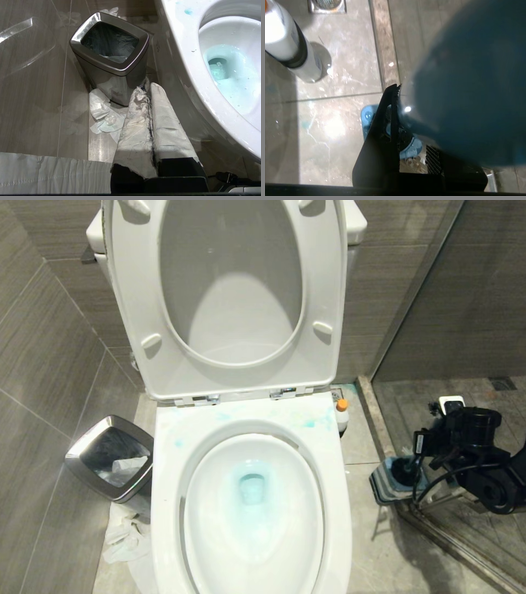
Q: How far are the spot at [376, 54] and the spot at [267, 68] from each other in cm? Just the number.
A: 27.7
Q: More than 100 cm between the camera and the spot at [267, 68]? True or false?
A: False
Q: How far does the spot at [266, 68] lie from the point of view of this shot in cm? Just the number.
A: 43.3
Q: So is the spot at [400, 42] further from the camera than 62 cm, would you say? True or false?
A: False
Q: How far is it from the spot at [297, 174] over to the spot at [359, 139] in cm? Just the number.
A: 17.3
